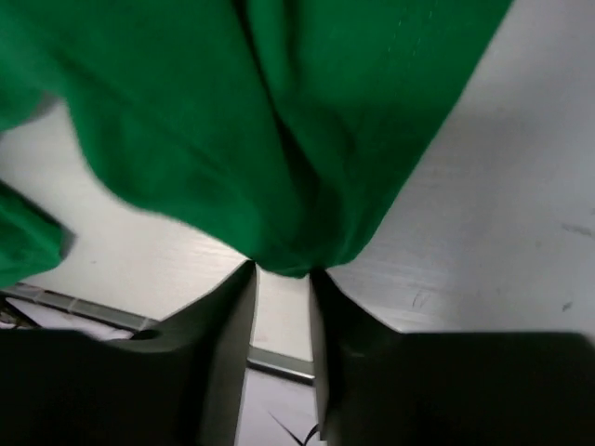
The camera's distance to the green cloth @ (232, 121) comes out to 0.103 meters.
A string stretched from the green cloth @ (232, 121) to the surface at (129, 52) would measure 0.033 meters.
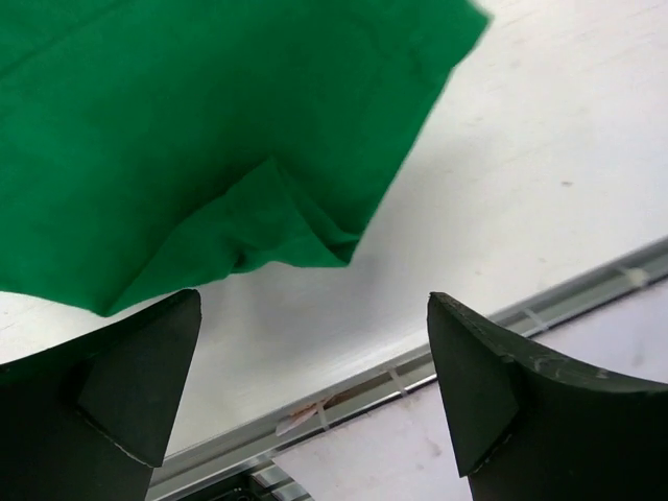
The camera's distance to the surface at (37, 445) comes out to 0.067 meters.
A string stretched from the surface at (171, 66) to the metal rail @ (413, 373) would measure 0.206 meters.
